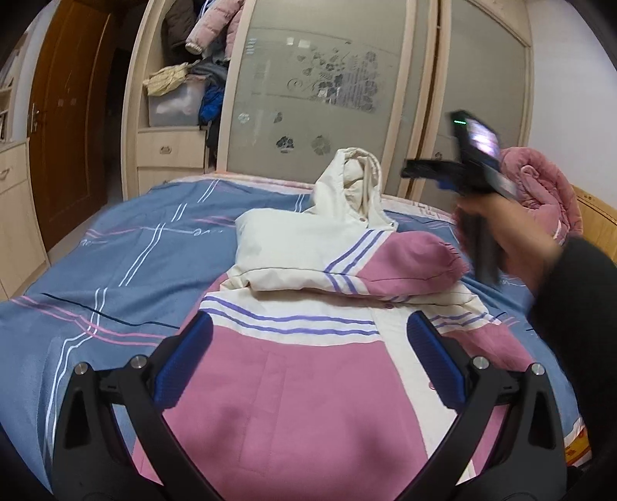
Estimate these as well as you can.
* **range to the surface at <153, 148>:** 992mm
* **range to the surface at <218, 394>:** 176mm
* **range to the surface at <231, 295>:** 299mm
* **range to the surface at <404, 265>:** 398mm
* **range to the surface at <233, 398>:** 179mm
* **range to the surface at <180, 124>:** 975mm
